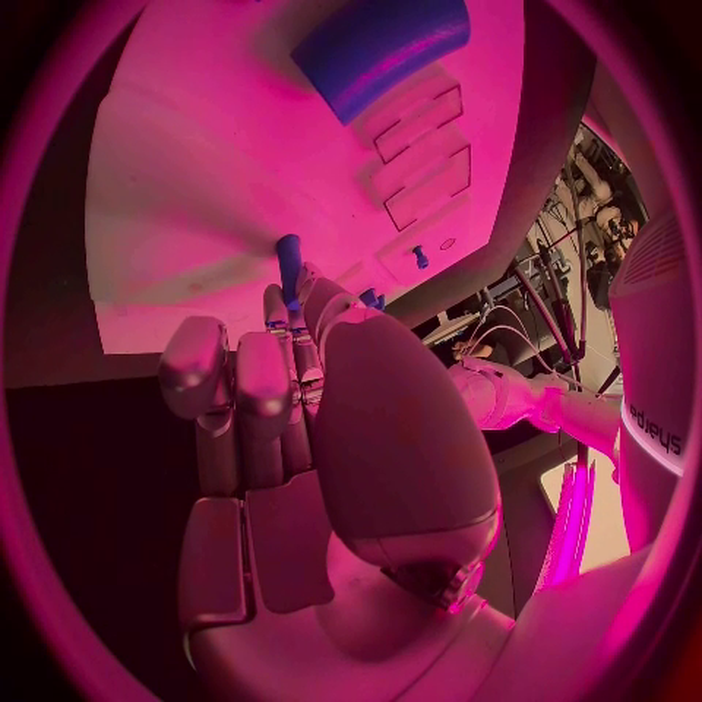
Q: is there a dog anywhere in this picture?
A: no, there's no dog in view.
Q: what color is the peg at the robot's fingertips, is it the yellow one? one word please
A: blue
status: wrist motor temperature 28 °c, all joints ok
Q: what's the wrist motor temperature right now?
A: 28 °c
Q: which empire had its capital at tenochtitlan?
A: the aztec empire
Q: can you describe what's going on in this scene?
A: a robotic hand is reaching toward a pale surface with some blue pieces and dark outlines on it, with its fingertips at one of the pieces. everything is washed in strong pink light. off to the right there's another robot hand and a cluttered background with cables.
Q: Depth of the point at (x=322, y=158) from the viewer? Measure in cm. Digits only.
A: 9.1
